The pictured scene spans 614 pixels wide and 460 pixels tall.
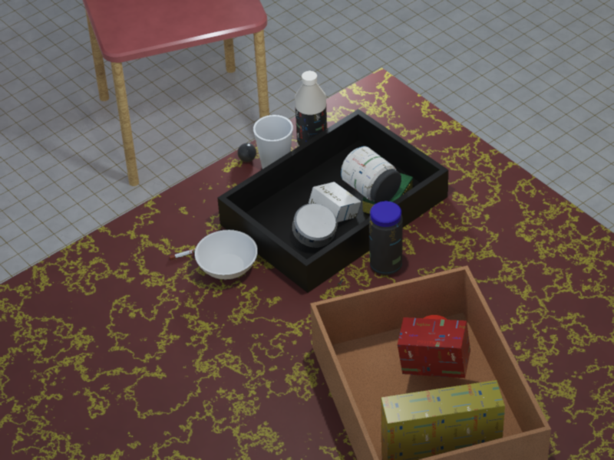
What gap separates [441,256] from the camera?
327.1cm

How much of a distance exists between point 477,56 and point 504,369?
212.6 cm

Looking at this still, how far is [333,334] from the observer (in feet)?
10.161

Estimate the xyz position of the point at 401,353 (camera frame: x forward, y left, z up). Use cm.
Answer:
(295.9, -16.5, -21.7)

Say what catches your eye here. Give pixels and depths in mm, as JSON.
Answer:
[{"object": "bowl", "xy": [226, 254], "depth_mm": 3291}, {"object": "box", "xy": [336, 201], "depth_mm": 3310}]

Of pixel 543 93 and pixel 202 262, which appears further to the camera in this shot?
pixel 543 93

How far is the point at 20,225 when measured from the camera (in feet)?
14.817

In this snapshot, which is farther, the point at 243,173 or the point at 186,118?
the point at 186,118

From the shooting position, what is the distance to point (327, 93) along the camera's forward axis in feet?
15.947

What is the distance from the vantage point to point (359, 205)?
3.339 m

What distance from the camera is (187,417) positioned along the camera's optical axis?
3.010 m

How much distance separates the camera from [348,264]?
3.260 meters

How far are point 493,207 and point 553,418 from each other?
21.45 inches

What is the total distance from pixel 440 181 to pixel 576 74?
1664mm

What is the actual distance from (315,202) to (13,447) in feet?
2.562

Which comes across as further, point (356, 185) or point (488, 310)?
point (356, 185)

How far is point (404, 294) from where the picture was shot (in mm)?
3077

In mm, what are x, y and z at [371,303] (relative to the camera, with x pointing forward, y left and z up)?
(3068, -118, -133)
